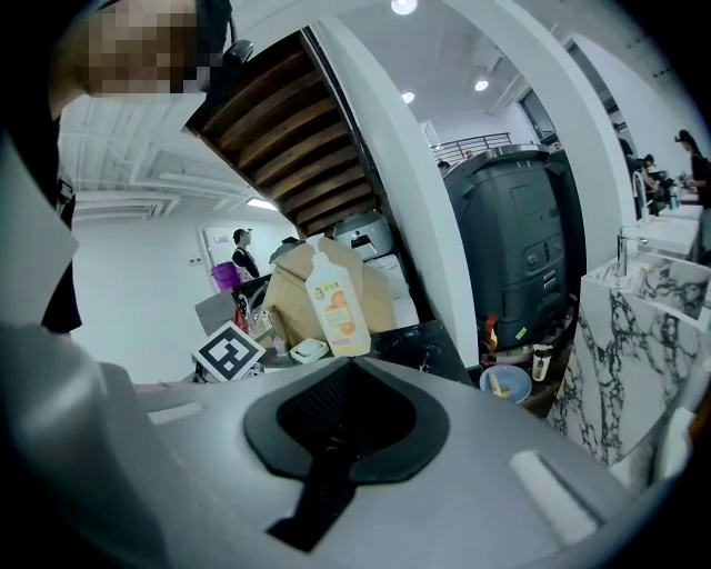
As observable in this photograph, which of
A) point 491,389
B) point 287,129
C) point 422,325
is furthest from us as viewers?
point 287,129

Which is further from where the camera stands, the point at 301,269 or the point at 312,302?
the point at 301,269

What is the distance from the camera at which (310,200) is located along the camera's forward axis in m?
2.041

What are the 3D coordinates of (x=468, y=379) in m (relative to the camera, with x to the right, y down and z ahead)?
(0.183, 0.161, 0.216)

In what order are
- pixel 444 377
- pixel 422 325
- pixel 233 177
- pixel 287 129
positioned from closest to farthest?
pixel 444 377 < pixel 422 325 < pixel 287 129 < pixel 233 177

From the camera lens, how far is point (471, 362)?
667 millimetres

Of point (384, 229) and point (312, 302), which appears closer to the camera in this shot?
point (312, 302)

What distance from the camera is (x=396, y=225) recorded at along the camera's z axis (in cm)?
237.2

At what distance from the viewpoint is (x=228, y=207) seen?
2.482 m

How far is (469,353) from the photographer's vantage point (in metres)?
0.660

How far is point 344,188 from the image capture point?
6.763 feet

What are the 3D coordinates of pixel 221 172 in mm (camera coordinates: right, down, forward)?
(-1806, -1452, 1696)

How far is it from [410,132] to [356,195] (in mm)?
1697

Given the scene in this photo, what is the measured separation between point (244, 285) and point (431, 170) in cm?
105.9

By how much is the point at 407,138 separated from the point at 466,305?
701mm

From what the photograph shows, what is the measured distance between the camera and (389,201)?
2.237m

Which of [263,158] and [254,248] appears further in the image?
[254,248]

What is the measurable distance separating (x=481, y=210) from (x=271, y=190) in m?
2.171

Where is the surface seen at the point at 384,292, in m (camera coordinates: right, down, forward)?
(0.139, 0.061, 0.756)

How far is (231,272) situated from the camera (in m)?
0.930

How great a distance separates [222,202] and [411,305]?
10.597 feet

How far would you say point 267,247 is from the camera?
3.322 metres

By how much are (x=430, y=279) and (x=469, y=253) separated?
31.8 cm
